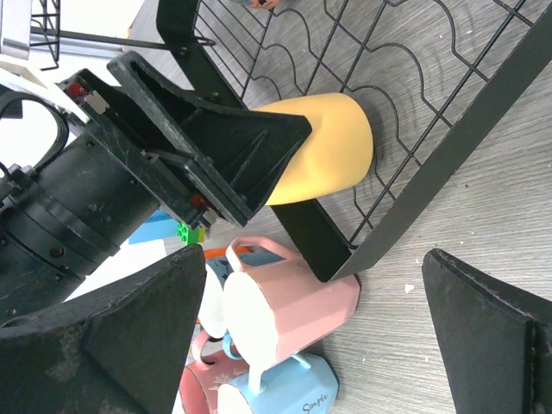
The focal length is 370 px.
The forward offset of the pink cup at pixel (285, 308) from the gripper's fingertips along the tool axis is 1.9 inches.
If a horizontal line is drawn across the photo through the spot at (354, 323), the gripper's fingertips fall above it.
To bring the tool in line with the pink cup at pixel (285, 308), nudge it left.
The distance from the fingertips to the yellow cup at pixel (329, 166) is 5.0 inches.
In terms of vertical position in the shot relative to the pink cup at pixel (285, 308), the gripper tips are further up.
